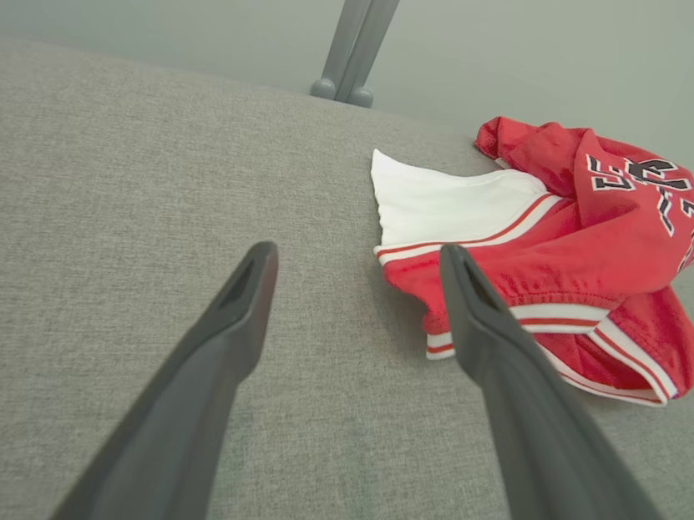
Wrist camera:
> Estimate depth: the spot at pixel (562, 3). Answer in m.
~0.594 m
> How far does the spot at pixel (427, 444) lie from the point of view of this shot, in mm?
~189 mm
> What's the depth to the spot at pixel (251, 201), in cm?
~24.0 cm
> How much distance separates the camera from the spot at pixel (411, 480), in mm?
~179 mm
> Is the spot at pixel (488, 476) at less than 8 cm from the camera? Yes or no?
No
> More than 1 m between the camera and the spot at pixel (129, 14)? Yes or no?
No
